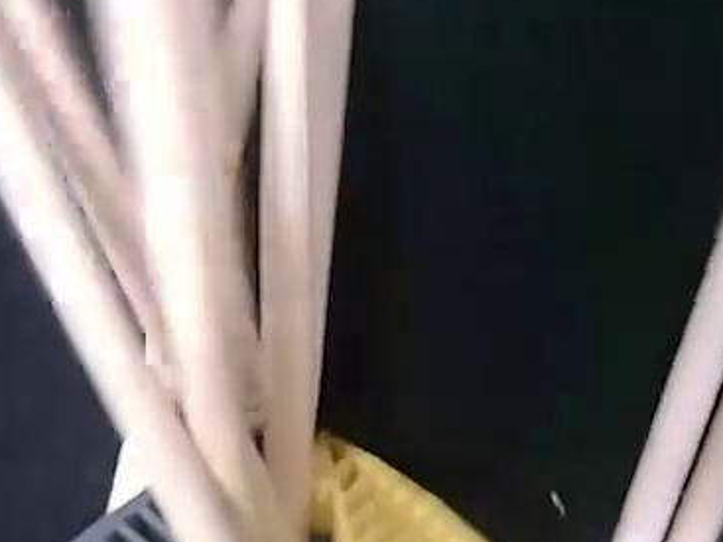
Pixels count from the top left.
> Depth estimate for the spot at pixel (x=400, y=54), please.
11.4 centimetres
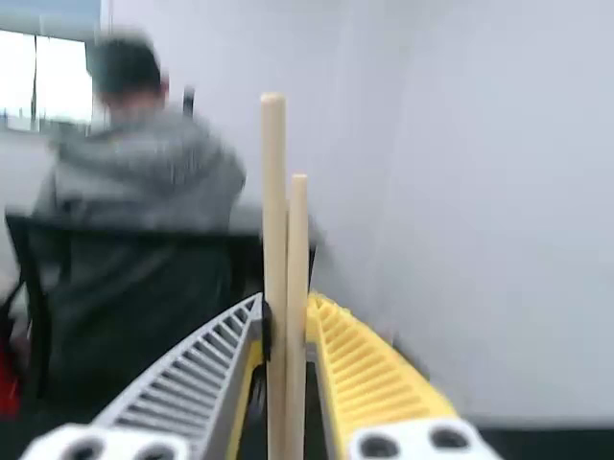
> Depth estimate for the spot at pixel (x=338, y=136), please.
177.1 centimetres
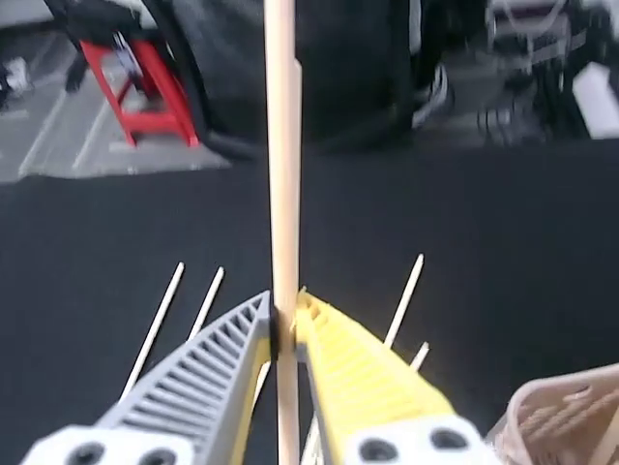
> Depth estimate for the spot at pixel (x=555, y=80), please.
131.2 centimetres
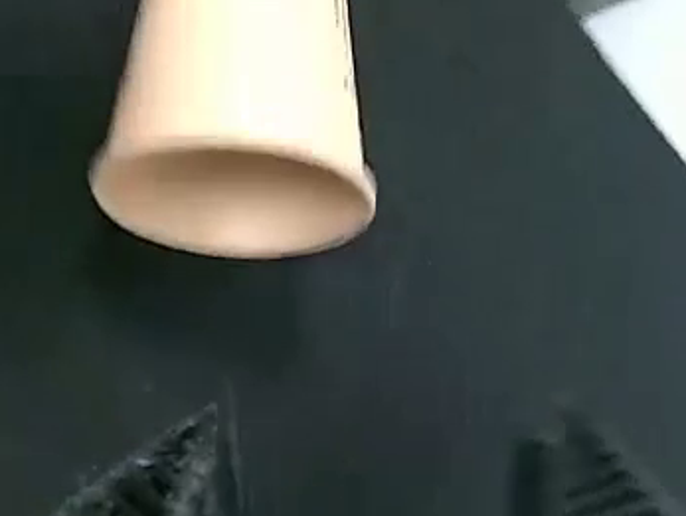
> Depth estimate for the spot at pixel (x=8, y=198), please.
24.8 centimetres
